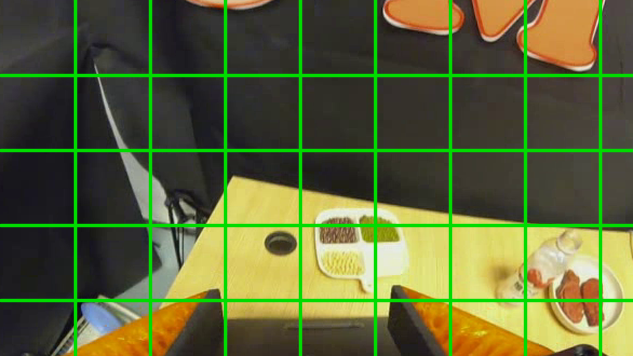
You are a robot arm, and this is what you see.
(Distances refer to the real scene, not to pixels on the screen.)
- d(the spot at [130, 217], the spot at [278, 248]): 68.1 cm
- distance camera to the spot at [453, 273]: 56.5 cm
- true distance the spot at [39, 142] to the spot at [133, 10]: 38.6 cm
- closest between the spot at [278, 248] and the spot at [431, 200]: The spot at [278, 248]
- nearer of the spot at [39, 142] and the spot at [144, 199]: The spot at [39, 142]
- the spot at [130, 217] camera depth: 100.6 cm
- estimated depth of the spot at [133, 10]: 57.4 cm
